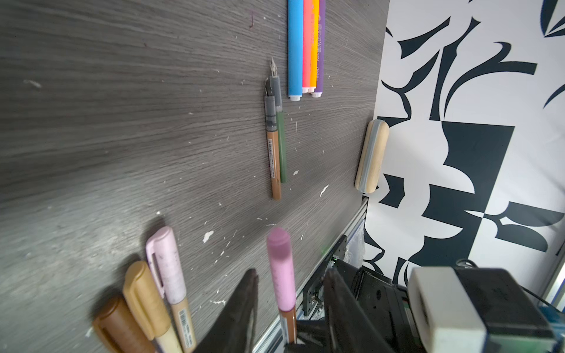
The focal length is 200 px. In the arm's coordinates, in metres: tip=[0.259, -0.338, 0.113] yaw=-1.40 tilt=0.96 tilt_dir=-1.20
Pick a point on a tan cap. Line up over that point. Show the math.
Tan cap: pixel (146, 304)
Spot straight below the gripper: (178, 216)
Error right in the picture ~ -0.034 m
Error up in the picture ~ -0.043 m
Picture right, in the arm's axes = (cos(yaw), sin(yaw)) = (cos(-1.40), sin(-1.40)) = (0.170, -0.985)
Picture up, in the arm's axes = (-sin(yaw), cos(yaw)) = (0.985, 0.170)
Move = error right * picture right + error up * picture up = -0.034 * (0.170, -0.985) + (-0.043) * (0.985, 0.170) = (-0.048, 0.026) m
Target = tip + move = (0.259, -0.338) + (-0.048, 0.026) = (0.211, -0.312) m
Length of the move = sqrt((-0.048)**2 + 0.026**2) = 0.055 m
Lined up already (within 0.02 m)? 0.055 >= 0.02, so no
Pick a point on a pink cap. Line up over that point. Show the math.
Pink cap: pixel (279, 246)
Spot straight below the gripper: (178, 216)
Error right in the picture ~ 0.005 m
Error up in the picture ~ 0.011 m (measured in the arm's xy plane; from this camera angle, the point appears below the landing spot)
Picture right, in the arm's axes = (cos(yaw), sin(yaw)) = (cos(-1.40), sin(-1.40)) = (0.170, -0.985)
Picture up, in the arm's axes = (-sin(yaw), cos(yaw)) = (0.985, 0.170)
Move = error right * picture right + error up * picture up = 0.005 * (0.170, -0.985) + 0.011 * (0.985, 0.170) = (0.012, -0.003) m
Target = tip + move = (0.259, -0.338) + (0.012, -0.003) = (0.271, -0.341) m
Length of the move = sqrt(0.012**2 + (-0.003)**2) = 0.012 m
Lined up already (within 0.02 m)? 0.012 < 0.02, so yes
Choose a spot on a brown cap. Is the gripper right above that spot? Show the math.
Brown cap: pixel (118, 331)
Spot straight below the gripper: (178, 216)
Error right in the picture ~ -0.049 m
Error up in the picture ~ -0.049 m
Picture right, in the arm's axes = (cos(yaw), sin(yaw)) = (cos(-1.40), sin(-1.40)) = (0.170, -0.985)
Picture up, in the arm's axes = (-sin(yaw), cos(yaw)) = (0.985, 0.170)
Move = error right * picture right + error up * picture up = -0.049 * (0.170, -0.985) + (-0.049) * (0.985, 0.170) = (-0.057, 0.040) m
Target = tip + move = (0.259, -0.338) + (-0.057, 0.040) = (0.202, -0.298) m
Length of the move = sqrt((-0.057)**2 + 0.040**2) = 0.070 m
Lined up (within 0.02 m)? 0.070 >= 0.02, so no
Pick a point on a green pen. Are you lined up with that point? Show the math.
Green pen: pixel (273, 80)
Spot straight below the gripper: (178, 216)
Error right in the picture ~ 0.102 m
Error up in the picture ~ 0.096 m
Picture right, in the arm's axes = (cos(yaw), sin(yaw)) = (cos(-1.40), sin(-1.40)) = (0.170, -0.985)
Picture up, in the arm's axes = (-sin(yaw), cos(yaw)) = (0.985, 0.170)
Move = error right * picture right + error up * picture up = 0.102 * (0.170, -0.985) + 0.096 * (0.985, 0.170) = (0.112, -0.084) m
Target = tip + move = (0.259, -0.338) + (0.112, -0.084) = (0.371, -0.422) m
Length of the move = sqrt(0.112**2 + (-0.084)**2) = 0.140 m
Lined up (within 0.02 m)? 0.140 >= 0.02, so no
